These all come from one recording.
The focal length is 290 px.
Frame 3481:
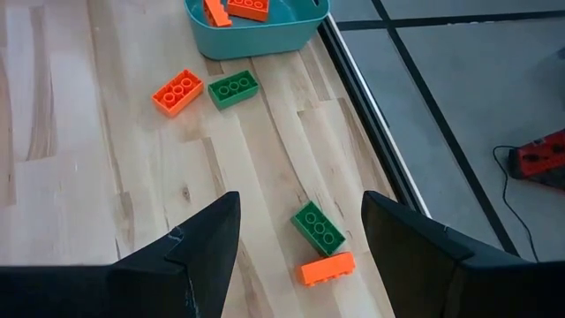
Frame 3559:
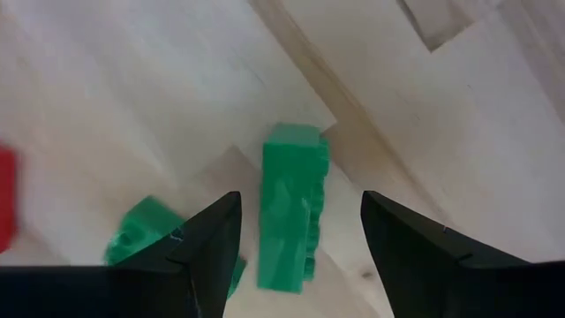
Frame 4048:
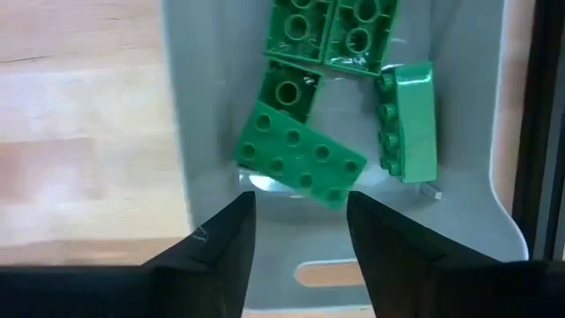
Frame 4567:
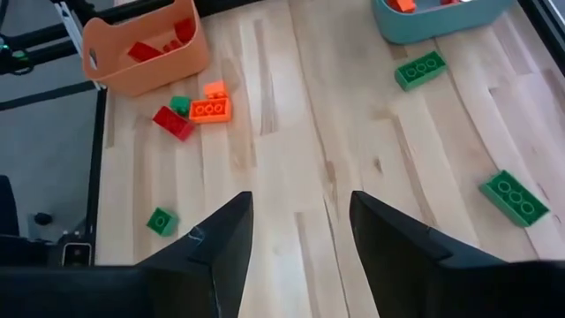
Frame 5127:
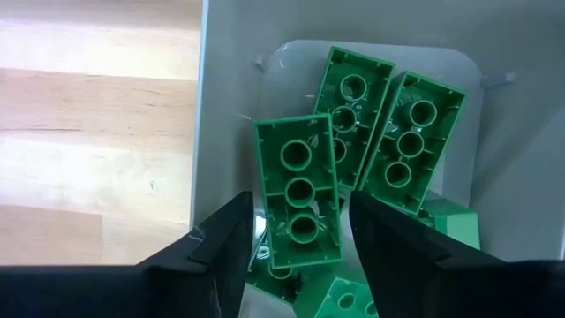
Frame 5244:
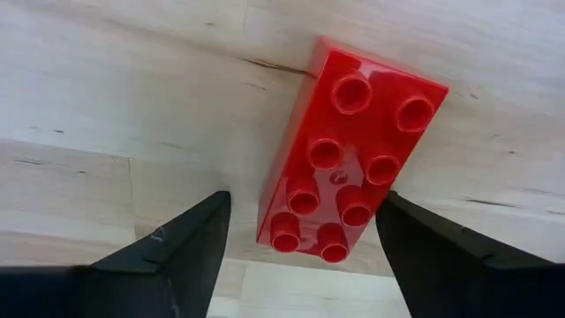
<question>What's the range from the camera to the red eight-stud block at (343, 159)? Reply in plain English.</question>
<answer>Close to 7.9 cm.</answer>
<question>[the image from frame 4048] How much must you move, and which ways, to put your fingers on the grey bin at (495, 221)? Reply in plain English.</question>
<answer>That's 9.3 cm to the right, 2.2 cm down and 2.3 cm forward.</answer>
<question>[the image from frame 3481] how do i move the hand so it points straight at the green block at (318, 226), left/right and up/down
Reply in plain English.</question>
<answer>Shift it 3.6 cm to the right and 15.1 cm down.</answer>
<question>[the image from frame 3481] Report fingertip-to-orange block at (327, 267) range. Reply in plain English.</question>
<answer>That's about 24.3 cm.</answer>
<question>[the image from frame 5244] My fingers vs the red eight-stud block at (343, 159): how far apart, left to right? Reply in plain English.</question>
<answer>Just about 0.7 cm to the right.</answer>
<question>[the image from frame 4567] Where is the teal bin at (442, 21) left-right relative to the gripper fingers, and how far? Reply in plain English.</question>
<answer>I'd say 21.9 cm to the right.</answer>
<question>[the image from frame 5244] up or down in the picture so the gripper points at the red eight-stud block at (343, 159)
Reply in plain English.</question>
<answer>Nudge it up.</answer>
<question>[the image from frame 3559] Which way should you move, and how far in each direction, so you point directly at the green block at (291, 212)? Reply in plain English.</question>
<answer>You'd go 0.7 cm to the left and 0.2 cm down.</answer>
